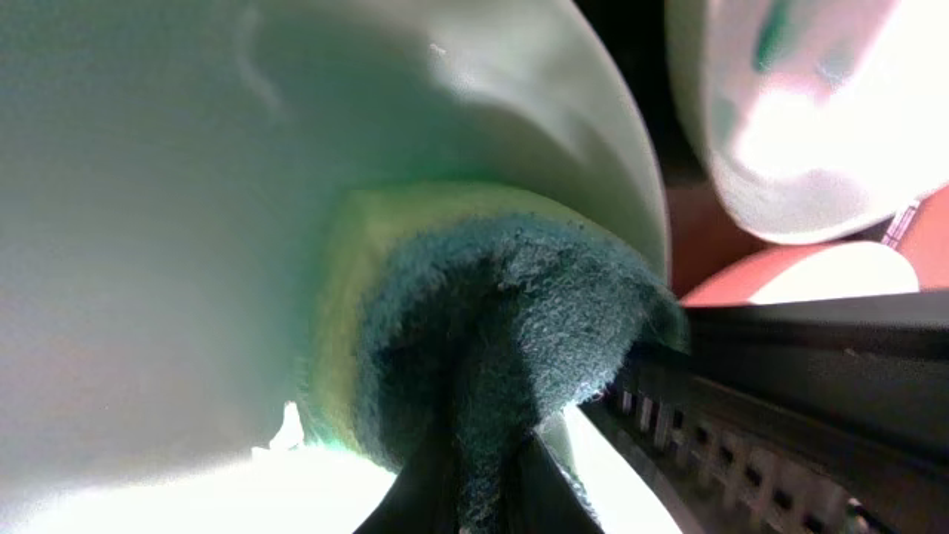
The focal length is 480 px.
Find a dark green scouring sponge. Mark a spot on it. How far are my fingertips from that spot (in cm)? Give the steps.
Where the fingertips would meet: at (473, 439), depth ≈ 9.5 cm
Dark green scouring sponge: at (490, 301), depth ≈ 8.5 cm
Forward = object depth − fingertip depth = 8.5 − 9.5 = -1.0 cm
Right of the fingertips ≈ 0.3 cm
Down from the fingertips ≈ -2.8 cm
Straight-line distance = √(forward² + right² + down²) = √((-1.0)² + 0.3² + (-2.8)²) = 3.0 cm
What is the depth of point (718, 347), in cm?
8.2
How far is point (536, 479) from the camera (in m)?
0.066
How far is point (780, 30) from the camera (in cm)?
10.1
